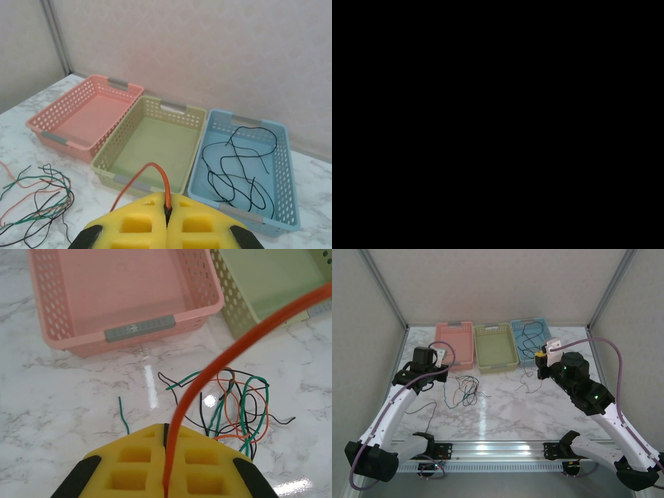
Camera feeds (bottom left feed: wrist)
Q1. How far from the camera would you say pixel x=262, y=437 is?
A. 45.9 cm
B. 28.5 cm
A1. B. 28.5 cm

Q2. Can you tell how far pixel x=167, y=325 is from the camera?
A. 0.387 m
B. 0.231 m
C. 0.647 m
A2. B. 0.231 m

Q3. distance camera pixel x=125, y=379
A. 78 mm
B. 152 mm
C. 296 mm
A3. C. 296 mm

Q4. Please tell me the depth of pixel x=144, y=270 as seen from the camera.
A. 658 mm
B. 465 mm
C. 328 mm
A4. C. 328 mm

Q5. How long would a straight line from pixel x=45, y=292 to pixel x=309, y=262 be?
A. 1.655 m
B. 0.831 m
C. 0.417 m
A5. C. 0.417 m

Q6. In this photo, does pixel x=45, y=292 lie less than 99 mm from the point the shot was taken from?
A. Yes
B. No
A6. B. No

